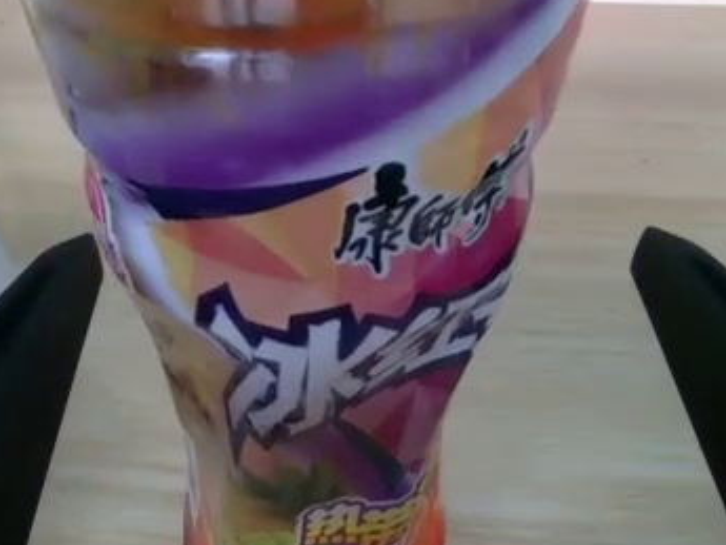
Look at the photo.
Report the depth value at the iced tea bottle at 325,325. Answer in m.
0.075 m
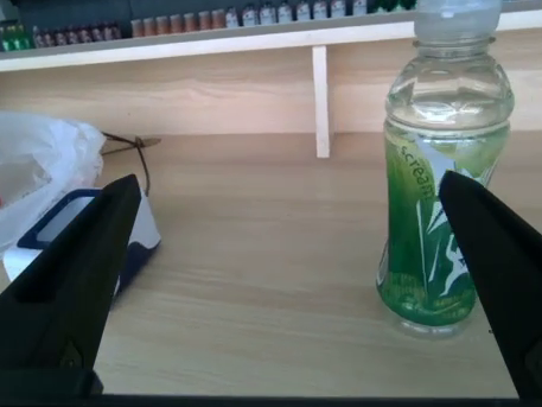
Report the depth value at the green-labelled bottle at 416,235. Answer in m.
0.237 m
